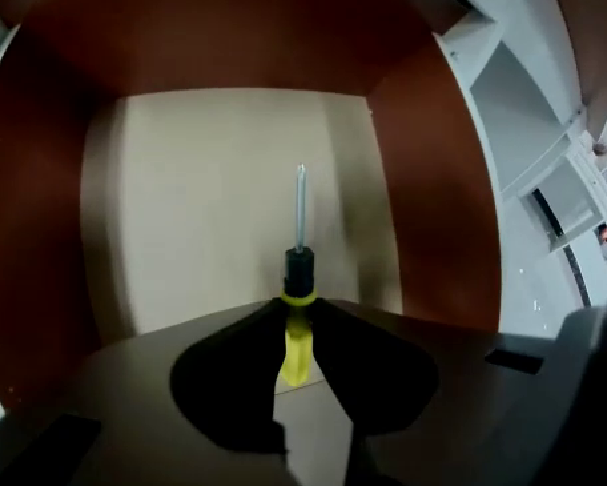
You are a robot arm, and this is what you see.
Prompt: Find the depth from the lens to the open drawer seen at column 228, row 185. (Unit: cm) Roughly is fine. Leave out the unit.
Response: 14

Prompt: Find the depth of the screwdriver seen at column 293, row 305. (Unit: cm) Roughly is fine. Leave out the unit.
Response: 11

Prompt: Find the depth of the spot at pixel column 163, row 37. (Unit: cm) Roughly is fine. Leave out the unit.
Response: 7

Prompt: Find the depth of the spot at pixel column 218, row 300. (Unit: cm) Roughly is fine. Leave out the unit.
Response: 14

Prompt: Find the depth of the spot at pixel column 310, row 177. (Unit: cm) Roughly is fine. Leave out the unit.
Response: 16

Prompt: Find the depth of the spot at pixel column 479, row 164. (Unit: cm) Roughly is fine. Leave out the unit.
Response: 10

